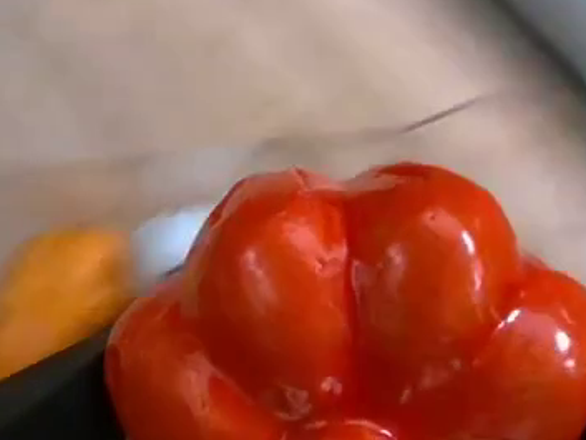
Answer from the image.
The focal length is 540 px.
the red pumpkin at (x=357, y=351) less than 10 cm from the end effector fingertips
yep
